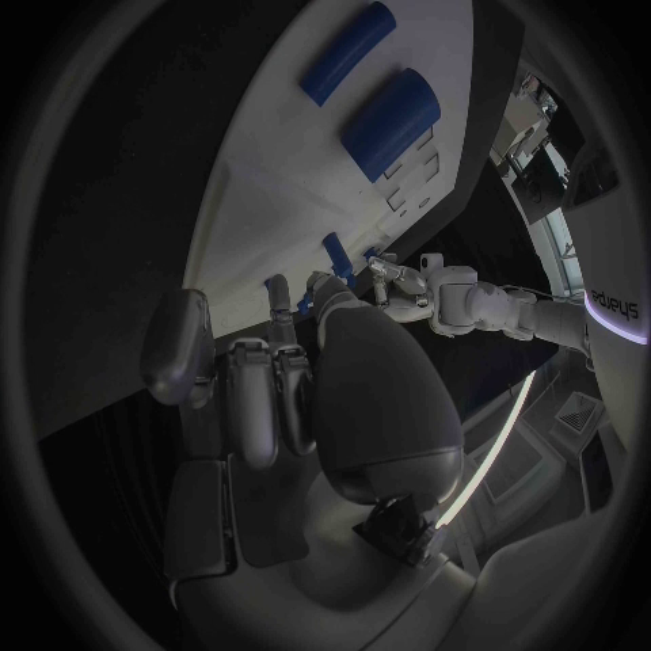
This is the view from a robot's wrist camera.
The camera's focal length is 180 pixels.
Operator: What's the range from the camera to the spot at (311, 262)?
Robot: It's 20.5 centimeters away.
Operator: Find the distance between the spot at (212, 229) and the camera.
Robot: Looks like 8.7 centimeters.
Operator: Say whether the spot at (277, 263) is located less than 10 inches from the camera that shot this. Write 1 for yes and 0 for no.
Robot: 1
